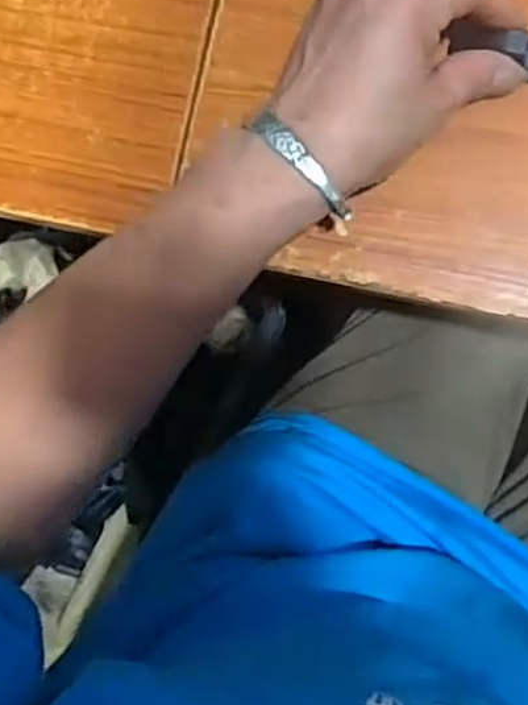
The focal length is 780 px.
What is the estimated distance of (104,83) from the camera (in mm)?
393

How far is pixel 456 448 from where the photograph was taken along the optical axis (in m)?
0.493

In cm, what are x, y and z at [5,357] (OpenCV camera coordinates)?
(-9.7, 0.0, 31.9)

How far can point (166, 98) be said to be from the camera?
391mm

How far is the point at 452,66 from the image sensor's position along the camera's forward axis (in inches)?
13.08

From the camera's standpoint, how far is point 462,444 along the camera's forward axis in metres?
0.494

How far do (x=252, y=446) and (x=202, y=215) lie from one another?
0.178 metres

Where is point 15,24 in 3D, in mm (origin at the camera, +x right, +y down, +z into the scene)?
(-123, -166, 404)

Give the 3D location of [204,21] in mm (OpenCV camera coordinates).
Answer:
(-28, -164, 382)

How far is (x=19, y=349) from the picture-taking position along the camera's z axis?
12.53 inches

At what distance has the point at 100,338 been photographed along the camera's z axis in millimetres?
310

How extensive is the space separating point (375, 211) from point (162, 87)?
0.124 m

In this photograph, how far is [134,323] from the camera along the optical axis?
0.311 metres

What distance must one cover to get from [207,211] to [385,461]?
0.208 metres

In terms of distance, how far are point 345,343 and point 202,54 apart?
0.195 meters

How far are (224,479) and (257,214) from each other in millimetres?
181

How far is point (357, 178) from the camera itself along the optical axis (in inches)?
12.38
